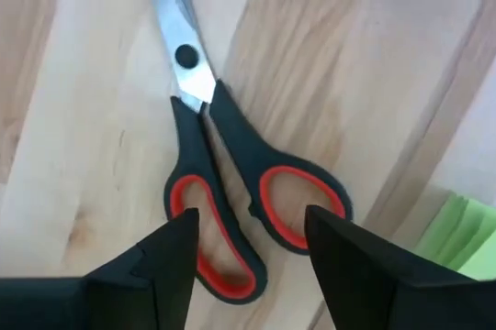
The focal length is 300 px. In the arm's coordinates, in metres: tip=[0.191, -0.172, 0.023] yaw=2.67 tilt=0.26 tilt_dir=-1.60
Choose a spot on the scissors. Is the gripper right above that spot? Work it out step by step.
Scissors: pixel (261, 161)
Going straight down, the gripper lands at: (253, 200)
Gap right in the picture ~ 0.003 m
Gap up in the picture ~ 0.018 m
Picture right, in the arm's axes = (cos(yaw), sin(yaw)) = (cos(2.67), sin(2.67)) = (-0.891, 0.454)
Picture up, in the arm's axes = (-sin(yaw), cos(yaw)) = (-0.454, -0.891)
Move = gap right * picture right + gap up * picture up = 0.003 * (-0.891, 0.454) + 0.018 * (-0.454, -0.891) = (-0.011, -0.015) m
Target = tip + move = (0.191, -0.172) + (-0.011, -0.015) = (0.180, -0.187) m
Distance to move = sqrt((-0.011)**2 + (-0.015)**2) = 0.019 m
Lined up (within 0.02 m)? 0.019 < 0.02, so yes
